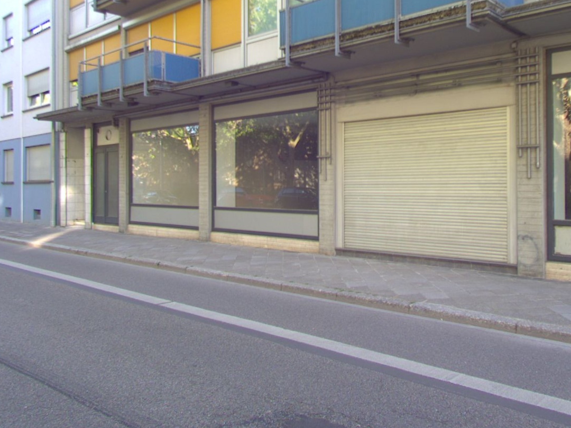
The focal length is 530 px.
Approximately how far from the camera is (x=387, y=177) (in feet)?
31.6

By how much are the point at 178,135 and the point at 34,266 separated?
6.51 m

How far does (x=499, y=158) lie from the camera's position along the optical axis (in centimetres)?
814

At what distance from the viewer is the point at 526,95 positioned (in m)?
7.70

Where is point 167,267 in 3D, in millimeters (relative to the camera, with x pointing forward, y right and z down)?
(10338, -2258, 977)

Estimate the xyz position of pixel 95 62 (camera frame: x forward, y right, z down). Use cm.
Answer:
(1715, -615, -481)

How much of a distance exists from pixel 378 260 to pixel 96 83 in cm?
909

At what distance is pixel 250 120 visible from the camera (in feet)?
41.5

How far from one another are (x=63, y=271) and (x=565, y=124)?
917 cm

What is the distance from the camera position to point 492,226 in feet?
27.1

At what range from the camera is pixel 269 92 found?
11544mm

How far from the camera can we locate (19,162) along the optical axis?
21753mm

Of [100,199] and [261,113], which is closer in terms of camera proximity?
[261,113]

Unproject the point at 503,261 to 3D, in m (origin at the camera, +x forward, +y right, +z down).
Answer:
(8.19, 3.42, 0.72)

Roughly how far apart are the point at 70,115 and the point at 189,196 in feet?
14.4

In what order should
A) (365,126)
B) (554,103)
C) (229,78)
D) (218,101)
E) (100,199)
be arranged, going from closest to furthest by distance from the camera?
(554,103), (365,126), (229,78), (218,101), (100,199)

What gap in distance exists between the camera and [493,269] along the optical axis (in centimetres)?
830

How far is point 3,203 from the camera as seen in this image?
23.1m

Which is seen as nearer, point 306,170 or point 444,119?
point 444,119

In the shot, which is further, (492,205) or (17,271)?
(17,271)

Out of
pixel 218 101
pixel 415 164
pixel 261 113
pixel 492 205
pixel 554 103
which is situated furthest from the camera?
pixel 218 101

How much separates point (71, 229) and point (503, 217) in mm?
14729

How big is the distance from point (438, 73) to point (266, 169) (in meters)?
11.8
